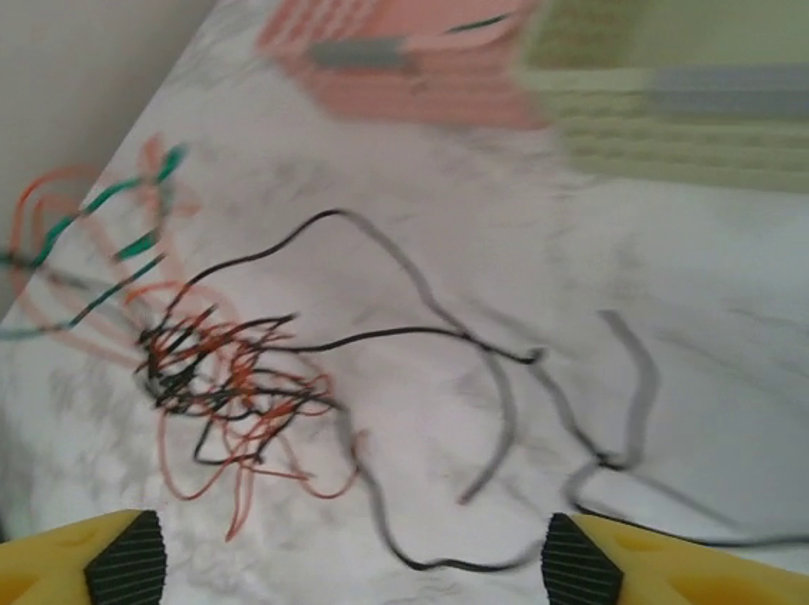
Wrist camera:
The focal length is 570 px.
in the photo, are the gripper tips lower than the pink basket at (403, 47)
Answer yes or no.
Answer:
Yes.
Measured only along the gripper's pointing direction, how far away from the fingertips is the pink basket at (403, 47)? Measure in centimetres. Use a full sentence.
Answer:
Along the tool axis, the pink basket at (403, 47) sits beyond the tool tip by 27.7 cm.
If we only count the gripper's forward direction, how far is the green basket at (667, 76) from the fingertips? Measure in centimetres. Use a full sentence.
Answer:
Measured along the approach axis, the fingertips are short of the green basket at (667, 76) by 16.3 cm.
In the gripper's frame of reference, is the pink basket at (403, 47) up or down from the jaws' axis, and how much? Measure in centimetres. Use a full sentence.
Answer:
In the gripper's frame, the vertical correction needed to align with the pink basket at (403, 47) is 7.4 cm up.
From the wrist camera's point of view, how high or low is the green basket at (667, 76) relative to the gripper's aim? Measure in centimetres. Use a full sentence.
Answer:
In the end effector frame, the vertical misalignment between the approach axis and the green basket at (667, 76) is 6.4 cm up.
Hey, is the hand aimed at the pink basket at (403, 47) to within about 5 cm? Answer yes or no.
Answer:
no
